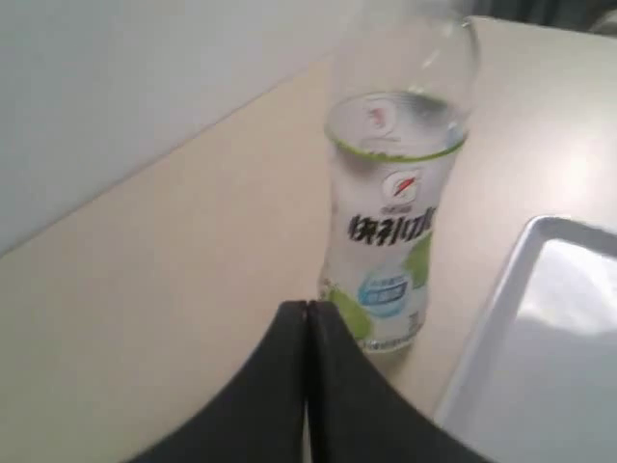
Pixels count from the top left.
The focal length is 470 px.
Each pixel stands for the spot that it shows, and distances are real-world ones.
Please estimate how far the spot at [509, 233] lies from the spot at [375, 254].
17.8 centimetres
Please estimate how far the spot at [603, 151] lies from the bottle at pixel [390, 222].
35.3 centimetres
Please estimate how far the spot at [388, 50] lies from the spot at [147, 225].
25.2 centimetres
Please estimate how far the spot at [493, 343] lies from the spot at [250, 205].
21.5 centimetres
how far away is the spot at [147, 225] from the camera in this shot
38.4 centimetres
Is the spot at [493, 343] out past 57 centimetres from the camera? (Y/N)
N
